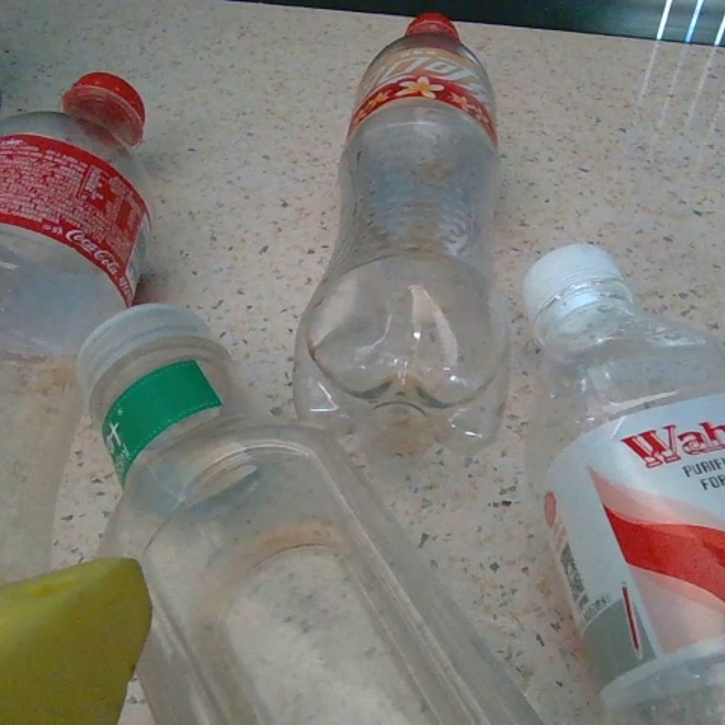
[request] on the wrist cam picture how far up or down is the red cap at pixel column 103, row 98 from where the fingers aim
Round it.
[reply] Up by 6 cm
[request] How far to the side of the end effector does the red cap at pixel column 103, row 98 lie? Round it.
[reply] Left by 14 cm
